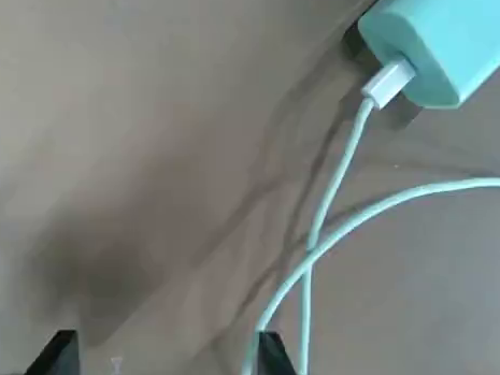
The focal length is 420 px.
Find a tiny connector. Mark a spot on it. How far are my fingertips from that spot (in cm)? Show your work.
Where the fingertips would meet: pixel (170, 346), depth ≈ 15.6 cm
Tiny connector: pixel (397, 73), depth ≈ 14.0 cm
Ahead = object depth - fingertip depth = 14.0 - 15.6 = -1.6 cm
Right of the fingertips ≈ 7.8 cm
Down from the fingertips ≈ -9.7 cm
Total distance = √(ahead² + right² + down²) = √((-1.6)² + 7.8² + (-9.7)²) = 12.5 cm
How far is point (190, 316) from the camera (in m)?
0.169
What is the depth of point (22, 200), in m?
0.146
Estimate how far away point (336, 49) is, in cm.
15.0
